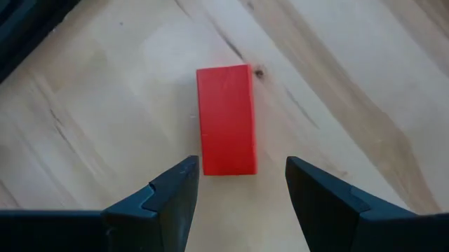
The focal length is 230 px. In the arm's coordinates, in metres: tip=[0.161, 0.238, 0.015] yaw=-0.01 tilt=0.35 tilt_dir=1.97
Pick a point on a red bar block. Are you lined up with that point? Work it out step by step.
Red bar block: pixel (226, 120)
Going straight down, the gripper lands at: (248, 161)
Offset right in the image: about -0.012 m
Offset up in the image: about 0.023 m
Image right, in the arm's axes = (cos(yaw), sin(yaw)) = (cos(-0.01), sin(-0.01)) = (1.000, -0.010)
Image up, in the arm's axes = (-sin(yaw), cos(yaw)) = (0.010, 1.000)
Move = offset right * image right + offset up * image up = -0.012 * (1.000, -0.010) + 0.023 * (0.010, 1.000) = (-0.012, 0.023) m
Target = tip + move = (0.161, 0.238) + (-0.012, 0.023) = (0.149, 0.261) m
Length of the move = sqrt((-0.012)^2 + 0.023^2) = 0.026 m
Lined up (within 0.02 m)? 0.026 >= 0.02, so no
